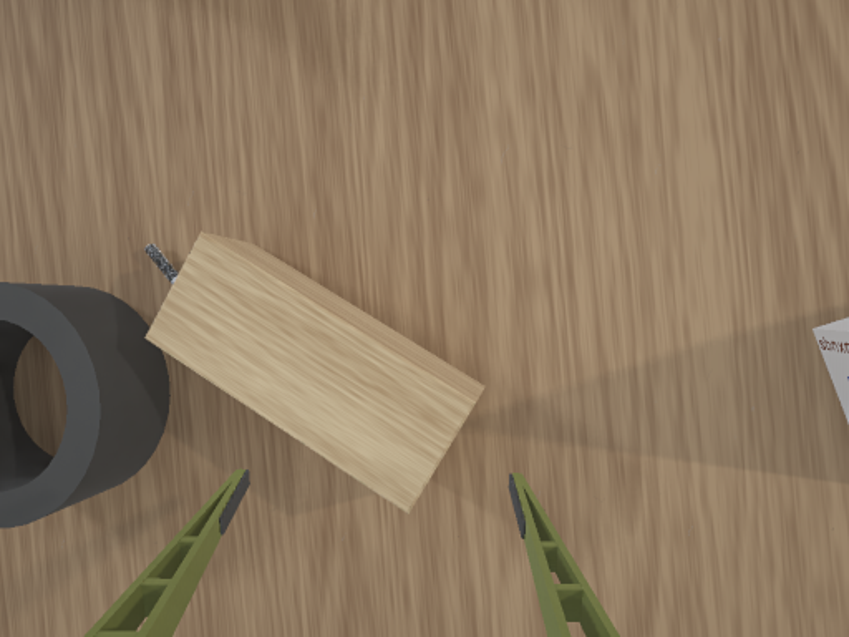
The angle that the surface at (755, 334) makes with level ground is 0°.
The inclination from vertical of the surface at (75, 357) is 90°.
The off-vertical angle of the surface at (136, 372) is 0°.
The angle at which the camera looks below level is 79°.
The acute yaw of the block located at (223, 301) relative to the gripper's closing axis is 30°.
